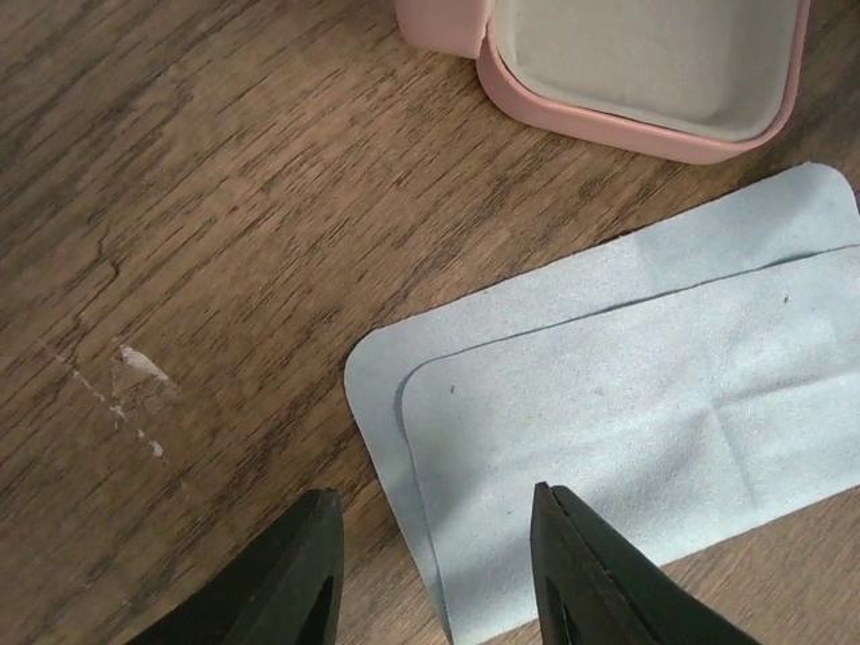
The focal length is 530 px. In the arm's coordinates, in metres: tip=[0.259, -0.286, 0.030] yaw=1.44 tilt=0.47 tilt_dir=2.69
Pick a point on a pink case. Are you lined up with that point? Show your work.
Pink case: at (745, 43)
Spot straight below the gripper: (423, 485)
Error right in the picture ≈ 0.076 m
Error up in the picture ≈ 0.101 m
Picture right, in the arm's axes = (cos(yaw), sin(yaw)) = (cos(1.44), sin(1.44)) = (0.130, 0.991)
Picture up, in the arm's axes = (-sin(yaw), cos(yaw)) = (-0.991, 0.130)
Move = error right * picture right + error up * picture up = 0.076 * (0.130, 0.991) + 0.101 * (-0.991, 0.130) = (-0.090, 0.088) m
Goal = tip + move = (0.259, -0.286) + (-0.090, 0.088) = (0.169, -0.198) m
Length of the move = sqrt((-0.090)^2 + 0.088^2) = 0.126 m
Lined up (within 0.02 m)? 0.126 >= 0.02, so no
